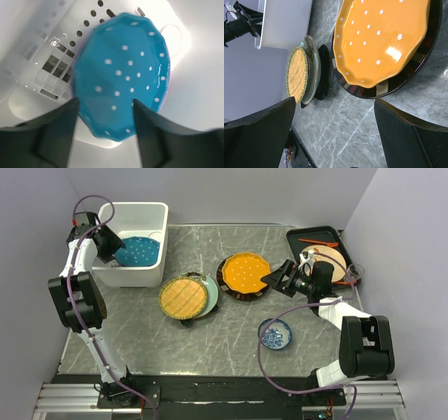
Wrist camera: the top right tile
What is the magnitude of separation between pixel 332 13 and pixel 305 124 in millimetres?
401

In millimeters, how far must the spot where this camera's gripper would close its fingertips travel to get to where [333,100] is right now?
232

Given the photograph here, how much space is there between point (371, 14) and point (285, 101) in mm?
201

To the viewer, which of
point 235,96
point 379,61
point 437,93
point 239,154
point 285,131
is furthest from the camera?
point 235,96

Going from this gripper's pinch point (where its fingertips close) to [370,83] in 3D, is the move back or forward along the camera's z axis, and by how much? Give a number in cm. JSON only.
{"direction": "forward", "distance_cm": 6.6}

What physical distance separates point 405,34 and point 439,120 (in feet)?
0.397

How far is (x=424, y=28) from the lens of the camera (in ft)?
0.490

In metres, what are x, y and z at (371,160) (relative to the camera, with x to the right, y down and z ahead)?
(0.063, 0.148, 0.263)

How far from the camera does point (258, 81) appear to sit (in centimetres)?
77.3

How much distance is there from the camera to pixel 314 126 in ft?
1.514

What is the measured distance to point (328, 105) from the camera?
1.307 ft

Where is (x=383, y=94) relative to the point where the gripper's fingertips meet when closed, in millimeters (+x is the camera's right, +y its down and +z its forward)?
(73, -1, 59)

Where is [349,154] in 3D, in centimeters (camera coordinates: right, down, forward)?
(2.5, 16.4, 31.4)

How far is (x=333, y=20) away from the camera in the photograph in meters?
0.407

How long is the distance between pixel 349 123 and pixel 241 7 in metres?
0.583

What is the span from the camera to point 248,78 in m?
0.744

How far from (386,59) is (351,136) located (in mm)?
193

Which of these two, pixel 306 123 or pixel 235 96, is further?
pixel 235 96

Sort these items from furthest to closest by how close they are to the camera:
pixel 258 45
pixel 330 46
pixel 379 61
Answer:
pixel 258 45, pixel 330 46, pixel 379 61

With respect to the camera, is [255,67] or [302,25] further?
[255,67]

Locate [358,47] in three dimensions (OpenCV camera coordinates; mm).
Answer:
(37, -67, 259)

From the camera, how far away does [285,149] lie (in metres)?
0.661

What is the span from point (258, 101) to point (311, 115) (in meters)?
0.486

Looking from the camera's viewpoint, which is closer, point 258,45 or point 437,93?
point 437,93

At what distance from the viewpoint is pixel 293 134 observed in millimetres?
608

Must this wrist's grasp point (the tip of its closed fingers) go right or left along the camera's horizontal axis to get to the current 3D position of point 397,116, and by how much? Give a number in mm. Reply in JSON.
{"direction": "right", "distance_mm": 44}

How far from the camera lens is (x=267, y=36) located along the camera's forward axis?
1.417 ft
